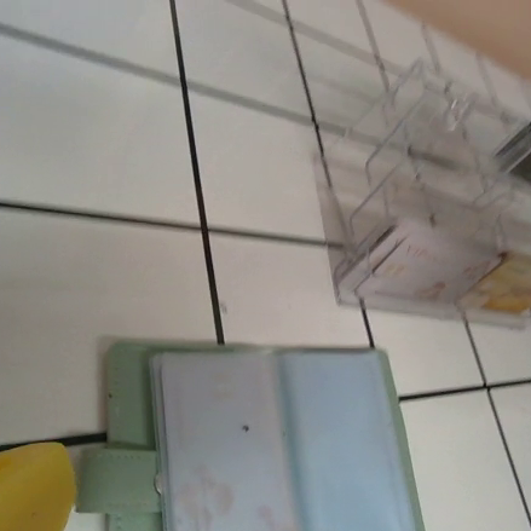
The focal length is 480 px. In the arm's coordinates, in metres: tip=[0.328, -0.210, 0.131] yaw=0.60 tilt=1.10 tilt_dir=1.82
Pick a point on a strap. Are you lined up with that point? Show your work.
Strap: at (116, 480)
Going straight down, the gripper lands at: (132, 514)
Error right in the image ~ -0.008 m
Error up in the image ~ 0.011 m
Image right, in the arm's axes = (cos(yaw), sin(yaw)) = (cos(0.60), sin(0.60)) = (0.825, 0.565)
Image up, in the arm's axes = (-sin(yaw), cos(yaw)) = (-0.565, 0.825)
Move = error right * image right + error up * image up = -0.008 * (0.825, 0.565) + 0.011 * (-0.565, 0.825) = (-0.013, 0.005) m
New position = tip + move = (0.328, -0.210) + (-0.013, 0.005) = (0.315, -0.205) m
Distance to move = sqrt((-0.013)**2 + 0.005**2) = 0.014 m
Lined up (within 0.02 m)? 0.014 < 0.02, so yes
